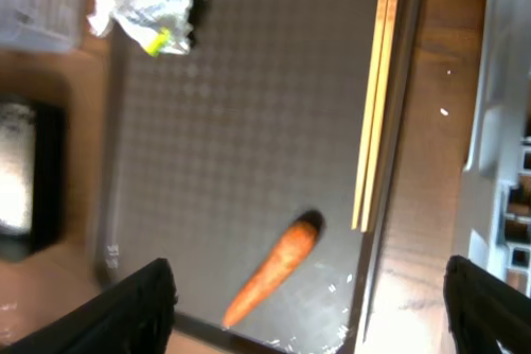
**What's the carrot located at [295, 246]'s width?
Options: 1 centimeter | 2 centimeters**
2 centimeters

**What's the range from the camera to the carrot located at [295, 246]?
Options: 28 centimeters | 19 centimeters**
28 centimeters

